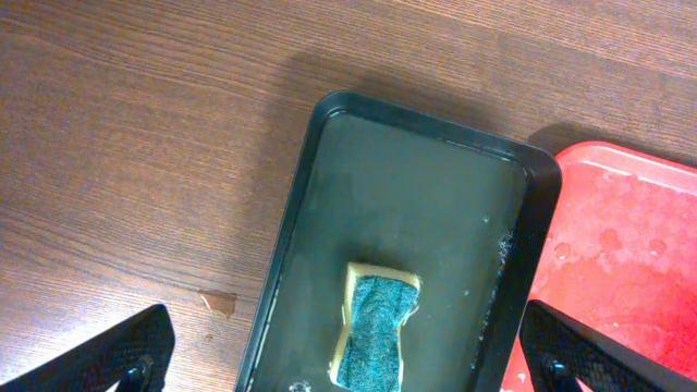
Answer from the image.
camera to the spot at pixel <586, 122> distance pls
[mm] Return JSON. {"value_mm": 299}
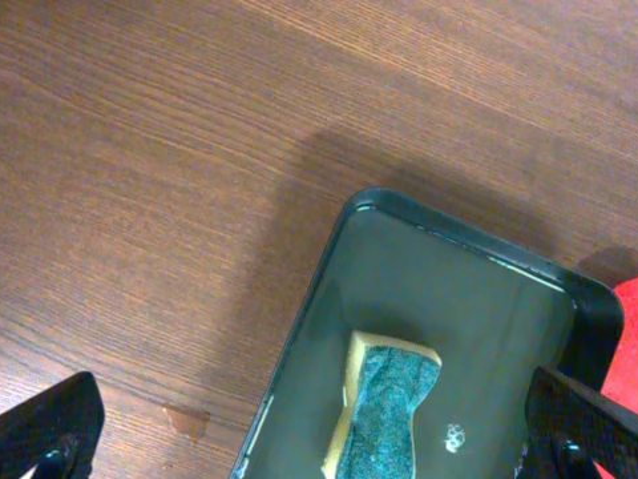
camera to the spot at pixel <553, 29> distance pls
[mm] Return JSON. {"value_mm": 314}
